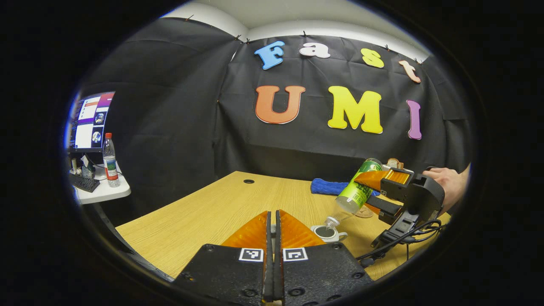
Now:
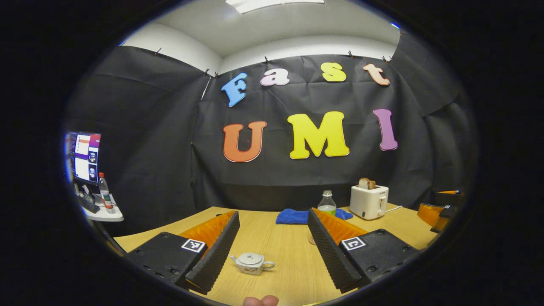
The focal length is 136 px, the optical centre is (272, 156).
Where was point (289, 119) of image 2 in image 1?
[330, 89]
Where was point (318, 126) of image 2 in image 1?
[357, 101]
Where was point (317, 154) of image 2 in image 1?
[354, 126]
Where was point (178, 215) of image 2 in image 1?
[194, 180]
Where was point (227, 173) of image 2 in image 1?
[257, 133]
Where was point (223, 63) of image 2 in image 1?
[251, 33]
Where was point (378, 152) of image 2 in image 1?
[406, 138]
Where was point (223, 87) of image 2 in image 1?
[257, 51]
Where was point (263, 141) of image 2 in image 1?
[301, 106]
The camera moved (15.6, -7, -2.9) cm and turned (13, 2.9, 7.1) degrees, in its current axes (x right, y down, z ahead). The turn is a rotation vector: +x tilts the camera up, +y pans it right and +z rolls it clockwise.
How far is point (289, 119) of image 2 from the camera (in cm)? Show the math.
In image 1: (330, 89)
Lens distortion: too large to triangulate
Estimated depth ≈ 79.6 cm
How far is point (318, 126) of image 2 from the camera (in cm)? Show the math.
In image 1: (357, 101)
Lens distortion: too large to triangulate
Estimated depth ≈ 73.8 cm
